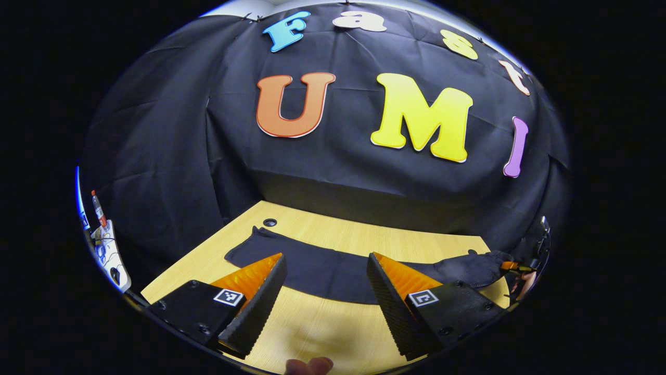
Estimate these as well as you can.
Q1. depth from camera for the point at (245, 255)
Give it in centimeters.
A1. 21.5 centimeters

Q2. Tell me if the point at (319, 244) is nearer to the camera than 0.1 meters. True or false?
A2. false

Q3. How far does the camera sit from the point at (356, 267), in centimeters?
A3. 22.4 centimeters

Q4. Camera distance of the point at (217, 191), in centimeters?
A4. 36.9 centimeters

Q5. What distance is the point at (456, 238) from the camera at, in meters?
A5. 0.314 meters

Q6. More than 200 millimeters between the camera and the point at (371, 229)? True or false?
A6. true

